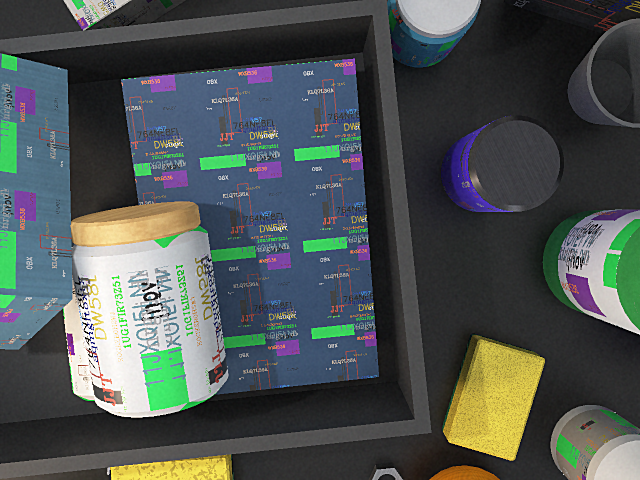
Estimate how far from the lens the can near [504, 166] is. -> 50 cm
In this picture, how far from the camera is the sponge near [492, 397]? -> 60 cm
Give me the depth of the book near [269, 211]. -> 53 cm
How far apart are the surface at [1, 371] and the can near [504, 166] in real space, point to point? -> 45 cm
